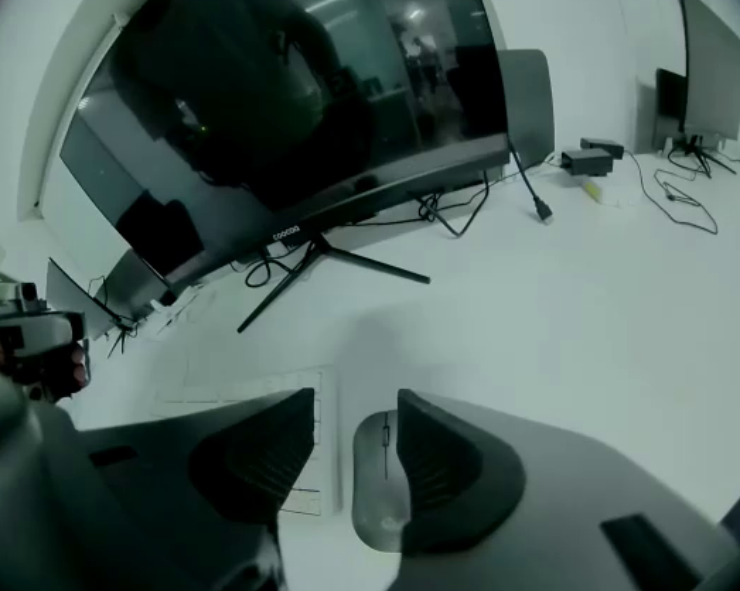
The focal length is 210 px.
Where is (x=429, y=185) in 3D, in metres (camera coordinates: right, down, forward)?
(0.075, -0.136, 0.246)

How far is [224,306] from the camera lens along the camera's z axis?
42.8 cm

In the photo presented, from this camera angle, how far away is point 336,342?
0.261 m

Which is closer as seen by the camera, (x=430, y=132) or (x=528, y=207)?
(x=430, y=132)

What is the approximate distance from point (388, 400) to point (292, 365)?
135 mm

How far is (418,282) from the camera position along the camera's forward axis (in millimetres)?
281

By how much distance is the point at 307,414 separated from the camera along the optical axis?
9.4 cm

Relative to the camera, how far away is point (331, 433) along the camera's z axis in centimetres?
18.9

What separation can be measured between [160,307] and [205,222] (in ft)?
2.241

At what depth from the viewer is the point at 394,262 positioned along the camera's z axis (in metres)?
0.324

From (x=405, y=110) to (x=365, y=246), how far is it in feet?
0.756

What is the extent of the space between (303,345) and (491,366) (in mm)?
223

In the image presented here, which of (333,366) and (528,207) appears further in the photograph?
(528,207)

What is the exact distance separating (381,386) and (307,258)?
0.266 m

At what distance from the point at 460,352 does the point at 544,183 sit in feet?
1.295

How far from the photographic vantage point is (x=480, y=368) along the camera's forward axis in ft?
0.607

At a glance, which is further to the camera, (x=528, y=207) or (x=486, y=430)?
(x=528, y=207)

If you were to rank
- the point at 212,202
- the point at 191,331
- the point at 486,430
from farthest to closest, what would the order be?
the point at 191,331 > the point at 212,202 > the point at 486,430

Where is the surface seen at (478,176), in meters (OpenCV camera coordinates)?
(0.224, -0.241, 0.378)

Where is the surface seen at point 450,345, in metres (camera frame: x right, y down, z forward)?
(0.082, 0.051, 0.210)

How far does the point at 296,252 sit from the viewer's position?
1.386 ft

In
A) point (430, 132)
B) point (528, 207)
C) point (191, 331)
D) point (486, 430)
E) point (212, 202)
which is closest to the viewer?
point (486, 430)

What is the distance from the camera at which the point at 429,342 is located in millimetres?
221
